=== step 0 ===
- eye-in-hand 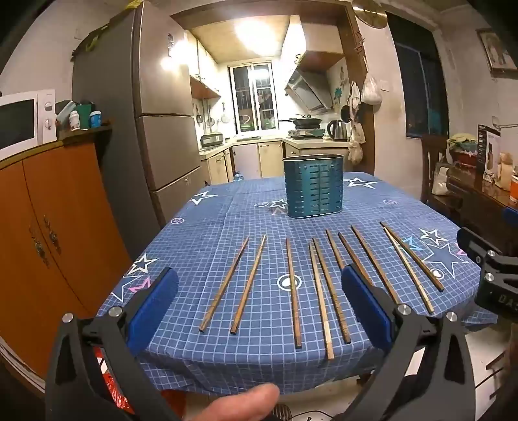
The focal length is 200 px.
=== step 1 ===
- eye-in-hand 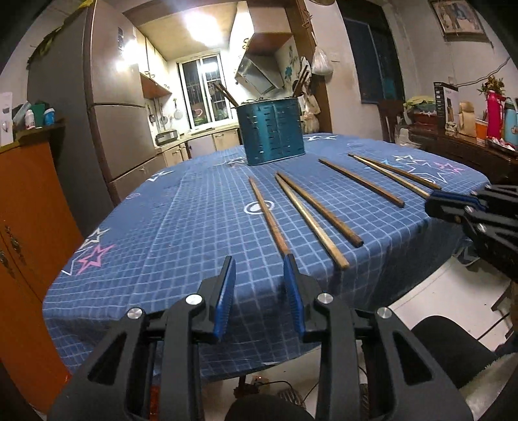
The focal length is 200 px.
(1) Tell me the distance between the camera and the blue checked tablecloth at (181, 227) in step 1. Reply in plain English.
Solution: The estimated depth of the blue checked tablecloth at (181, 227) in step 1 from the camera is 9.2 in.
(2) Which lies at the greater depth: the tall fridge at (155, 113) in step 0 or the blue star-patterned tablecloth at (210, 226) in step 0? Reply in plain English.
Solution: Of the tall fridge at (155, 113) in step 0 and the blue star-patterned tablecloth at (210, 226) in step 0, the more remote from the camera is the tall fridge.
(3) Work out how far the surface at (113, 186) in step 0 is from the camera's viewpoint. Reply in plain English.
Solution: The estimated depth of the surface at (113, 186) in step 0 from the camera is 31.7 in.
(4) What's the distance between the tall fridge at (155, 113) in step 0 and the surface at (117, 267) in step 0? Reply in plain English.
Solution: Going straight from the tall fridge at (155, 113) in step 0 to the surface at (117, 267) in step 0 covers 30.2 in.
